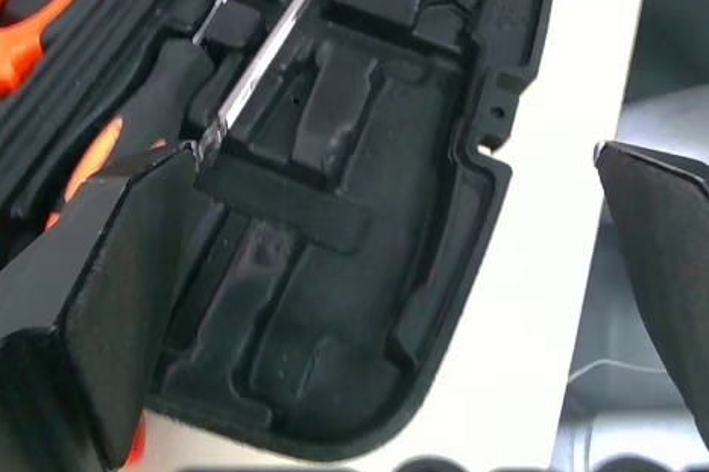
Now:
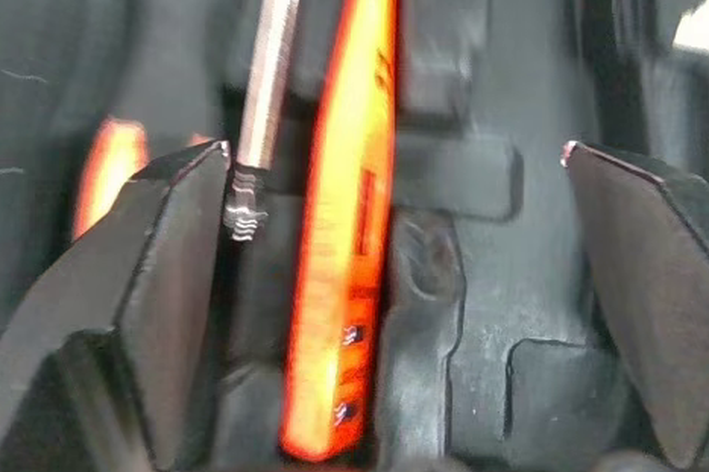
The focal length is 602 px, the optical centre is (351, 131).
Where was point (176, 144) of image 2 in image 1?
[143, 139]
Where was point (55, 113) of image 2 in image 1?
[83, 105]
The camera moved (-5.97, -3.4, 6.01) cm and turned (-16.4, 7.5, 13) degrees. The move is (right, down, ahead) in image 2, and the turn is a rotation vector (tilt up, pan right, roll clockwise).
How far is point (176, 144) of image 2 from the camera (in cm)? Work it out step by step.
Match in image 1: (143, 139)
Lens distortion: small
Without the rotation = (143, 139) rotated by (16.4, -7.5, -13) degrees = (31, 21)
Parallax in x = 31 − 176 = -145 px
Pixels from centre = 31 − 351 = -320 px
Depth = (focal length × move right − pixels from centre × move ahead) / parallax = (602 × (-5.97) − (-320) × 6.01) / (-145) = (-3593.94 − (-1923.2)) / (-145) = -1670.74 / (-145) = 11.5 cm
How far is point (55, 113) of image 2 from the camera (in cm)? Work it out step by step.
Match in image 1: (83, 105)
Lens distortion: small
Without the rotation = (83, 105) rotated by (16.4, -7.5, -13) degrees = (-51, -2)
Parallax in y = -2 − 113 = -115 px
Pixels from centre = -2 − 131 = -133 px
Depth = (focal length × move down − pixels from centre × move ahead) / parallax = (602 × (-3.4) − (-133) × 6.01) / (-115) = (-2046.8 − (-799.33)) / (-115) = -1247.47 / (-115) = 10.8 cm
